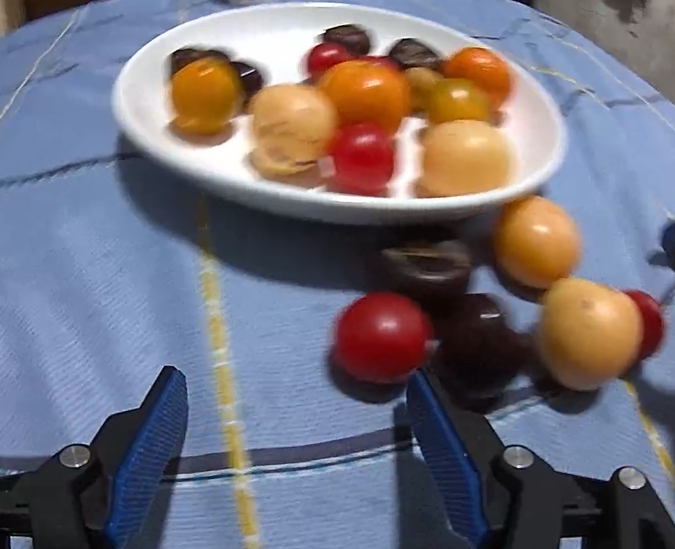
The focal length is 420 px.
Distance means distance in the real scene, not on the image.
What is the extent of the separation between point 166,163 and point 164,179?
0.168 ft

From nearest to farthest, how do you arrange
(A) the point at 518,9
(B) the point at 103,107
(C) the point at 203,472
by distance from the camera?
(C) the point at 203,472 → (B) the point at 103,107 → (A) the point at 518,9

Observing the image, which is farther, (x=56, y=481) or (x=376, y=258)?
(x=376, y=258)

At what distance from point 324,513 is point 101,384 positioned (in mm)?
85

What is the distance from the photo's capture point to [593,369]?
4.74 inches

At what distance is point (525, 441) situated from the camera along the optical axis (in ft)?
0.414

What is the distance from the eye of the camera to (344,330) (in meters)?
0.126

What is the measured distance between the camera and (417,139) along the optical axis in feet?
0.713

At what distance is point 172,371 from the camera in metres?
0.107

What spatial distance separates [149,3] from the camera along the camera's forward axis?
41.0cm

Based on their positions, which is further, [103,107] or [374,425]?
[103,107]

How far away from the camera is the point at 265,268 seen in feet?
0.532

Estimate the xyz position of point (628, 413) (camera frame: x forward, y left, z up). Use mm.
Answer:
(133, -120, -56)

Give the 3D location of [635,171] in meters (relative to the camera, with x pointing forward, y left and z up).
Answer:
(0.231, -0.209, 0.069)

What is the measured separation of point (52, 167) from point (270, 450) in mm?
198

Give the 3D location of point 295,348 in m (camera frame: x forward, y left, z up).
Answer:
(0.141, 0.014, -0.025)

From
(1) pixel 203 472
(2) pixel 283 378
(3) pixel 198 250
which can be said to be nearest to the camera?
(1) pixel 203 472

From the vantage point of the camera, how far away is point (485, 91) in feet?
0.711

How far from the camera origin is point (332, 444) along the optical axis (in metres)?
0.122

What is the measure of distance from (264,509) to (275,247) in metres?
0.102

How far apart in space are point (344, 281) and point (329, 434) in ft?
0.200

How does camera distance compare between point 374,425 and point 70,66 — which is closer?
point 374,425

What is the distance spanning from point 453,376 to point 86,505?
0.359 ft
